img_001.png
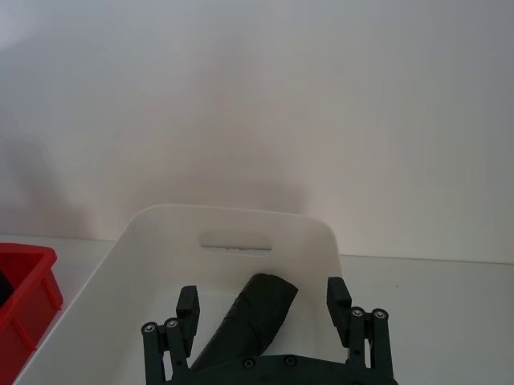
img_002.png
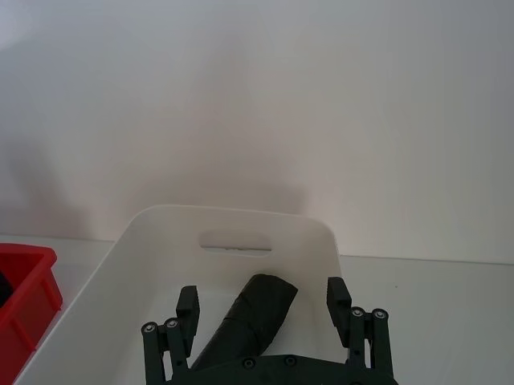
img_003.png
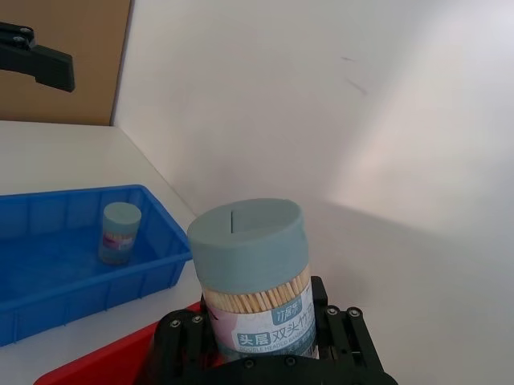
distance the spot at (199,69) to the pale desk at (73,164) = 30.4 centimeters.
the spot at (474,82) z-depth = 30.4 centimeters.
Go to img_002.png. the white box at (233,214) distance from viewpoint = 32.7 centimeters.
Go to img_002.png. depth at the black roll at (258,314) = 29.6 centimeters.
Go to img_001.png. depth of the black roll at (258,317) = 29.4 centimeters.
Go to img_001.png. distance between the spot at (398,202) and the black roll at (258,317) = 22.7 centimeters.
